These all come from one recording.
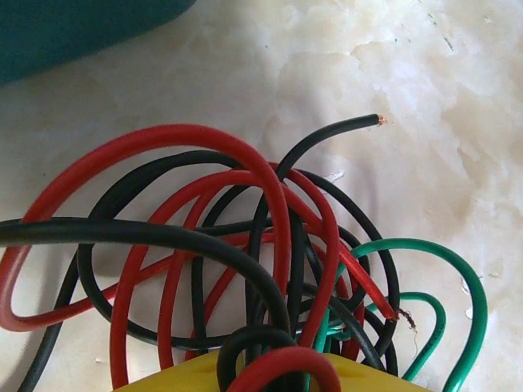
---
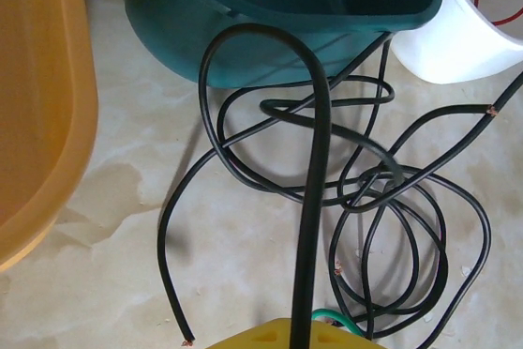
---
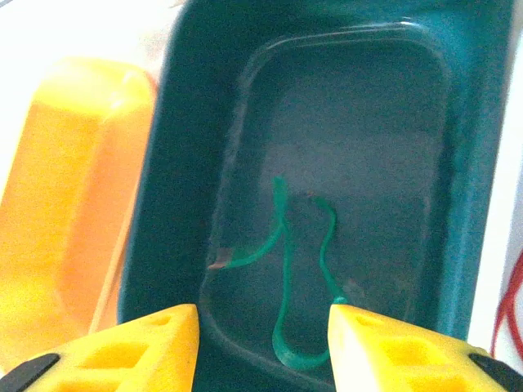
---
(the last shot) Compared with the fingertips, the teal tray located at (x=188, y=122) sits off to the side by 5 centimeters left.
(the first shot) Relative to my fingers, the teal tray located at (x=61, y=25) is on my left.
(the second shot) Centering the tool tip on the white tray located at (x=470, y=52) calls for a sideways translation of 11 centimeters right.
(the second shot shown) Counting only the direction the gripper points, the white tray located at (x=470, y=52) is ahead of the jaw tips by 17 centimeters.
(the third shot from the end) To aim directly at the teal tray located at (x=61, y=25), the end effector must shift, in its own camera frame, up.
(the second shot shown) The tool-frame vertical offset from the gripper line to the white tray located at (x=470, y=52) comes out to 6 centimeters up.
